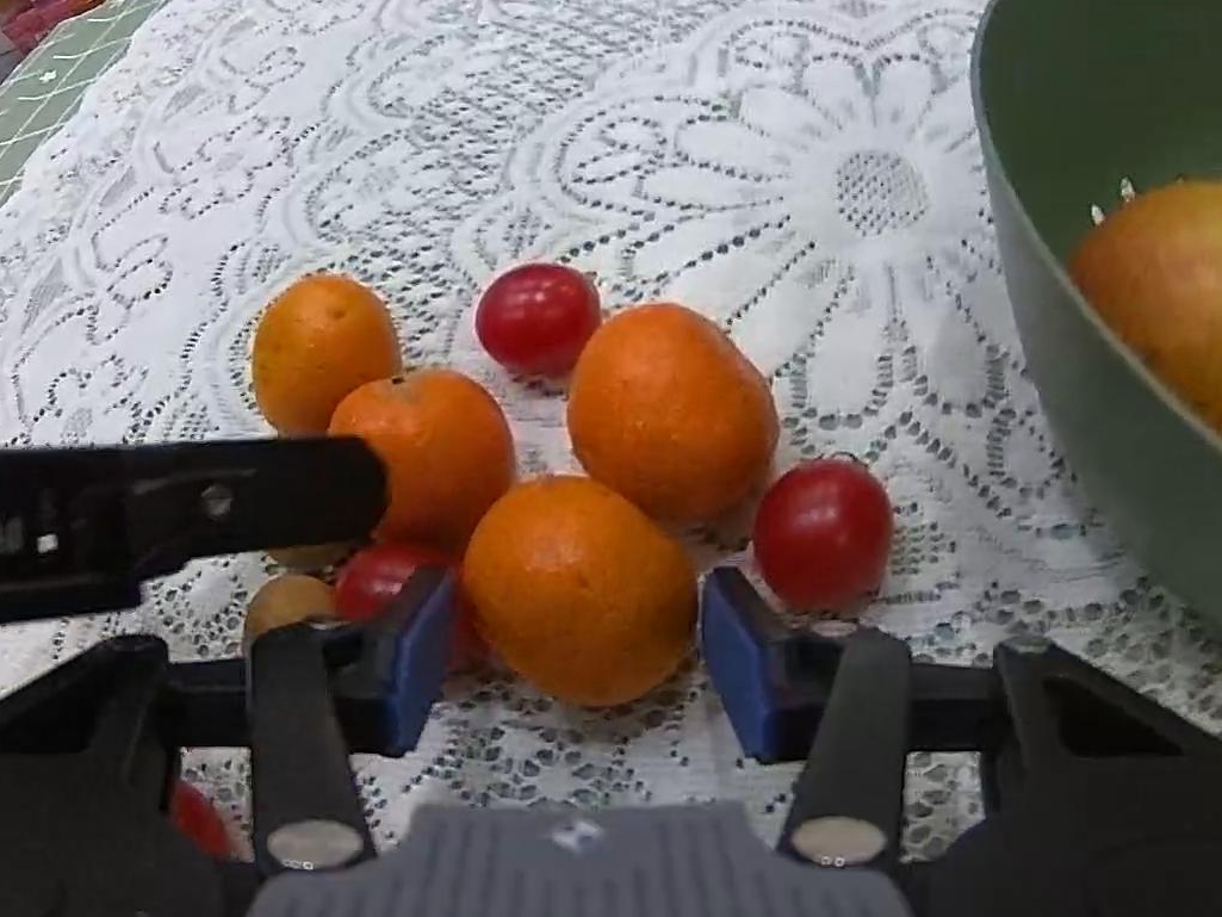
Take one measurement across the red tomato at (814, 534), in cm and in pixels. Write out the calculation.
Real size ≈ 2.8 cm
Endpoints: (754, 534), (891, 534)
Size in pixels = 891 − 754 = 137 px
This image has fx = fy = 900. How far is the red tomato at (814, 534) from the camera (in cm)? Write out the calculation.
Depth = focal length × real size ÷ size in pixels = 900 × 2.8 ÷ 137 = 18.4 cm
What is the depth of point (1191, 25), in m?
0.185
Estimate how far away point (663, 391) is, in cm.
17.7
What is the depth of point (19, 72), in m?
0.593
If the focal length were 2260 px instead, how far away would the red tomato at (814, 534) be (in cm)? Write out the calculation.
Depth = focal length × real size ÷ size in pixels = 2260 × 2.8 ÷ 137 = 46.2 cm
